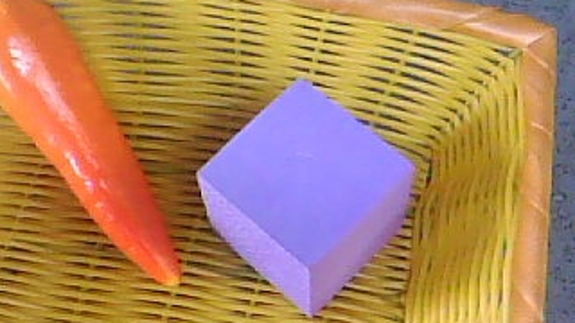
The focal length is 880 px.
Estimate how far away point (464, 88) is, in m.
0.379
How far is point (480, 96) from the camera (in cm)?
37.6
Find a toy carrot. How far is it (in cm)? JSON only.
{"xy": [24, 51], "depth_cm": 36.3}
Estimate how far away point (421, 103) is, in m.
0.387
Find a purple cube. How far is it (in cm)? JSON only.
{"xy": [308, 192], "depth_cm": 33.2}
